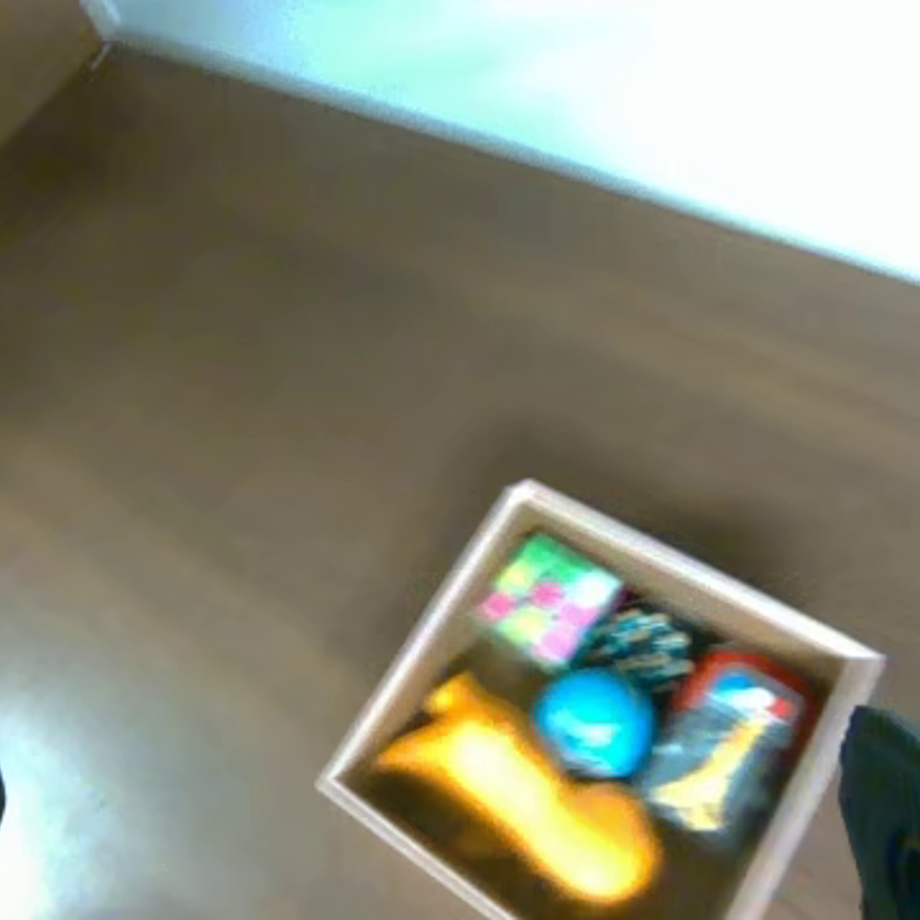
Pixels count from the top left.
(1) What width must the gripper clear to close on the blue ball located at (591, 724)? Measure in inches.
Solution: roughly 2.3 inches
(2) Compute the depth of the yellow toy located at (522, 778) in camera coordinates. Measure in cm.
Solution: roughly 41.1 centimeters
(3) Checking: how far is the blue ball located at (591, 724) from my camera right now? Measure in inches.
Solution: roughly 16.7 inches
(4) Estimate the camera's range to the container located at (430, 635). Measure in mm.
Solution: roughly 426 millimeters
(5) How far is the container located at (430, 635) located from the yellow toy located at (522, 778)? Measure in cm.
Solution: roughly 8.3 centimeters
